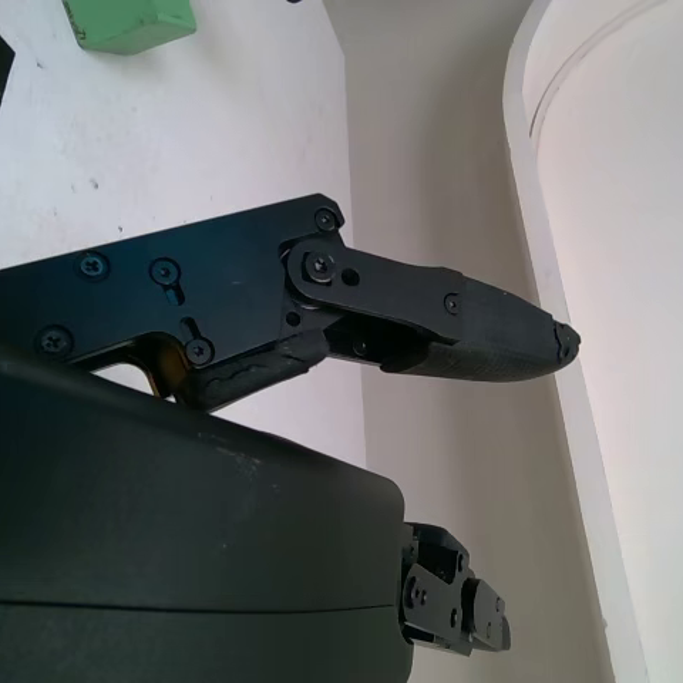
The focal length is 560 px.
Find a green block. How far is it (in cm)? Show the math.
Location: (128, 26)
Endpoints: (73, 27), (195, 27)
Size in the image = 195 - 73 = 122 px
True size ≈ 6.2 cm
Depth = focal length × true size / size in the image = 560 × 6.2 / 122 = 28.5 cm
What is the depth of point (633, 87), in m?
0.930
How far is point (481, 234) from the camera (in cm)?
90.6
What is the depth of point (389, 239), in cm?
92.5
